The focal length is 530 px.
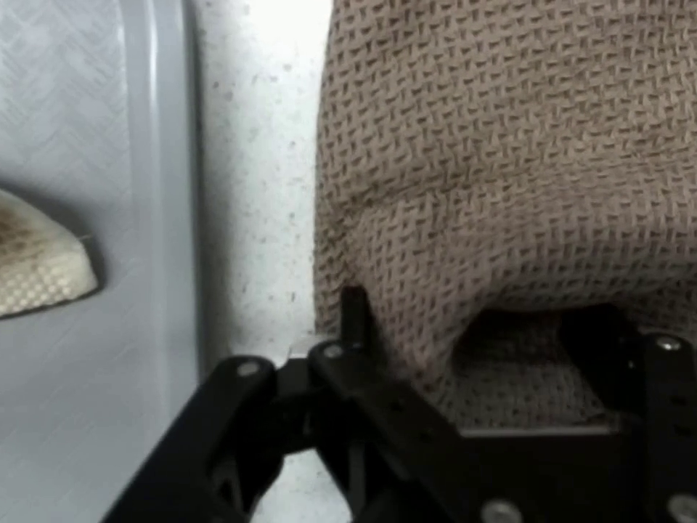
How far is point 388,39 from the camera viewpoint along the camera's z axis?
0.474 feet

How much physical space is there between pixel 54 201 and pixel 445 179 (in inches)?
4.44

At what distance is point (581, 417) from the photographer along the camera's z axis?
0.15 m

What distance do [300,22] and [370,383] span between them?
0.360ft

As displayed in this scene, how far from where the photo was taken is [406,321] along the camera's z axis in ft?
0.45

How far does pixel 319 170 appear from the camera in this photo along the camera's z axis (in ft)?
0.50

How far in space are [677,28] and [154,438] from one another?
197mm

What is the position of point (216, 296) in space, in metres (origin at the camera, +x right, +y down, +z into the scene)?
(-0.041, 0.011, 0.169)

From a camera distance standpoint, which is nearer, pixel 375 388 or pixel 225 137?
pixel 375 388

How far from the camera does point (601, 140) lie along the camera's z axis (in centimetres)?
14.8

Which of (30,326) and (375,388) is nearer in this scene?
(375,388)

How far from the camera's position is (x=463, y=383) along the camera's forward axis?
0.15 m

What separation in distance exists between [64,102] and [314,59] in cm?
7.2

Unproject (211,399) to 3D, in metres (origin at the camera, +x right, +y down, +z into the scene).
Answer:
(-0.027, 0.027, 0.106)

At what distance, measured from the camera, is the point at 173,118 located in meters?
0.14

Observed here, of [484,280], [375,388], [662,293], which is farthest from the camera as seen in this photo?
[662,293]

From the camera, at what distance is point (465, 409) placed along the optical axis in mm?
149

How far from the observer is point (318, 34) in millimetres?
158

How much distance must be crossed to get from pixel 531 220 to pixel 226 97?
95mm

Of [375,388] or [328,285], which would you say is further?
[328,285]

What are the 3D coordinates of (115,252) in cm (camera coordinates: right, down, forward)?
(-6.9, -0.3, 16.1)

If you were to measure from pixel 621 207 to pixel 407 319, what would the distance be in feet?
0.20

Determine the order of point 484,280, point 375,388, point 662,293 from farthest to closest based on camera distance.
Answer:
point 662,293
point 484,280
point 375,388
